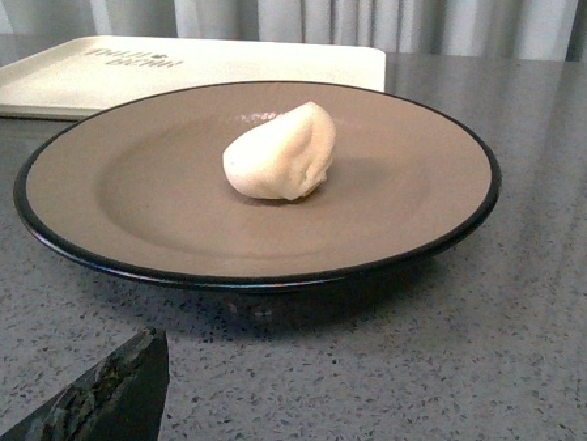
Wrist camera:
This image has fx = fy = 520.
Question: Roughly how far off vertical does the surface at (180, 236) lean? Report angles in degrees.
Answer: 80 deg

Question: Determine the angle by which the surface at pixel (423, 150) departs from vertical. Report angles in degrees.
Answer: 53 deg

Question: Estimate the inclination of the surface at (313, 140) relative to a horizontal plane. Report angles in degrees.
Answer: 76 deg

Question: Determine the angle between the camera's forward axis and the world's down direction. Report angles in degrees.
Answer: 60 deg

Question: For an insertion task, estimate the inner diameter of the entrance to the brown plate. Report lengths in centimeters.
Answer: 20.1 centimeters

